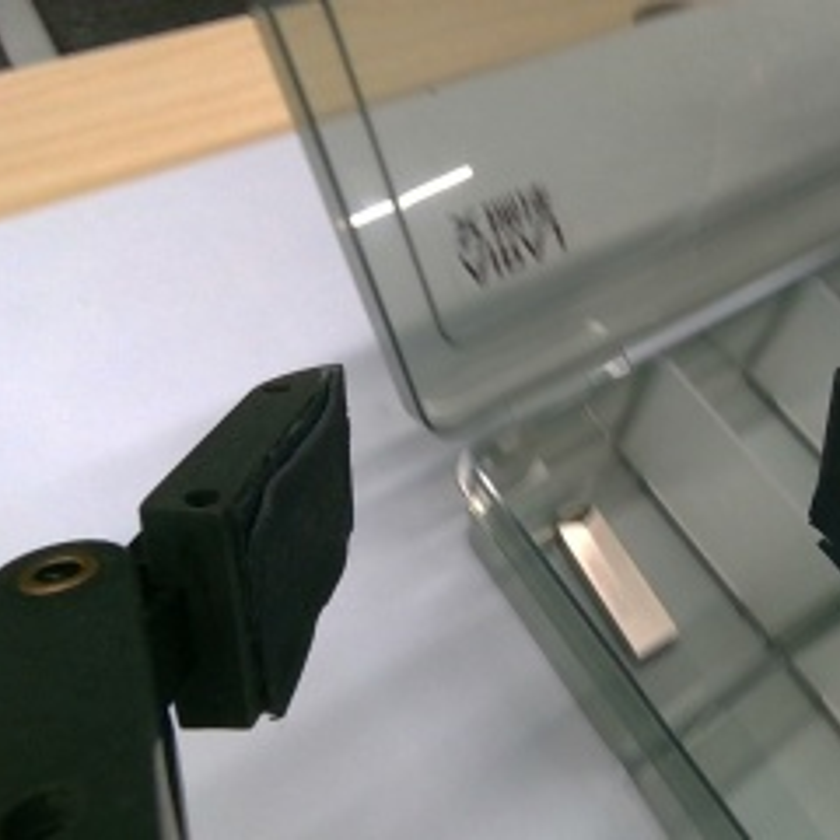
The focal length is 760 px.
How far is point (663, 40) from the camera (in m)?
0.170
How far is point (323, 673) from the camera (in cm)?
16.4
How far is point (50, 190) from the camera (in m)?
0.251
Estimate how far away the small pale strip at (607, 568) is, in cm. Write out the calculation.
Real size ~ 3.7 cm
Endpoints: (574, 517), (661, 652)
Size in pixels = sqrt((661 - 574)**2 + (652 - 517)**2) = 161 px
Distance = focal length * real size / size in pixels = 760 * 3.7 / 161 = 17.5 cm
